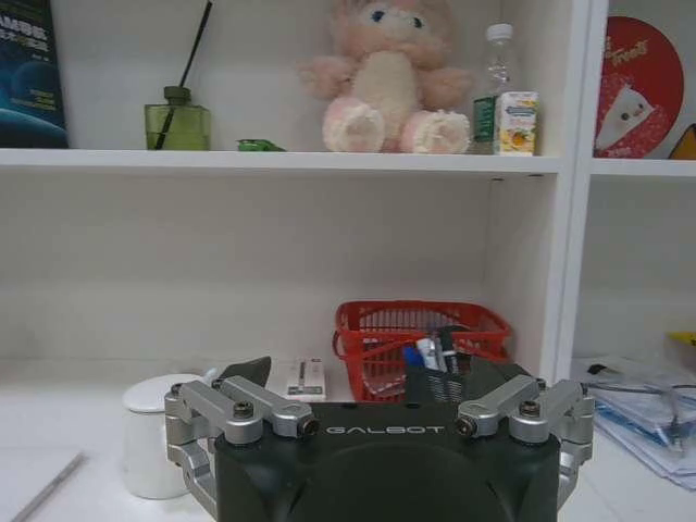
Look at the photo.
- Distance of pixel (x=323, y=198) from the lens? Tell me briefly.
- Pixel (x=323, y=198) lies at roughly 70.2 cm from the camera.
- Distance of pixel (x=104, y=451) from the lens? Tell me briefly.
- Pixel (x=104, y=451) lies at roughly 47.8 cm from the camera.
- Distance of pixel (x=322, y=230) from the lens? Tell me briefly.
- Pixel (x=322, y=230) lies at roughly 71.1 cm from the camera.
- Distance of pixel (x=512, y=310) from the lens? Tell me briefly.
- Pixel (x=512, y=310) lies at roughly 60.2 cm from the camera.
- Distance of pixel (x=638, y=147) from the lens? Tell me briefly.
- Pixel (x=638, y=147) lies at roughly 62.2 cm from the camera.
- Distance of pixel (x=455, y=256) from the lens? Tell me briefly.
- Pixel (x=455, y=256) lies at roughly 72.1 cm from the camera.
